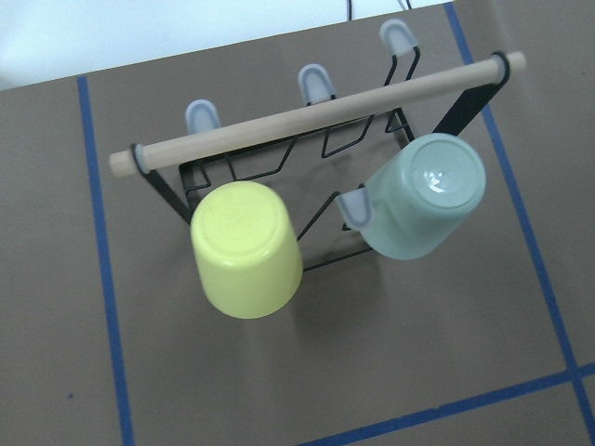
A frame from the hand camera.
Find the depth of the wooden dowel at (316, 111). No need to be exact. 245 millimeters.
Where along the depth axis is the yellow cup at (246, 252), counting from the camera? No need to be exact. 247 millimeters.
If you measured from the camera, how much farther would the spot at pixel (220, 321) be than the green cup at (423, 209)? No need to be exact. 141 millimeters.
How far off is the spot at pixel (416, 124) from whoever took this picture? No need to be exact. 446 millimeters.
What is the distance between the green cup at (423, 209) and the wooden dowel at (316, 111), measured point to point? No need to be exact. 86 millimeters.
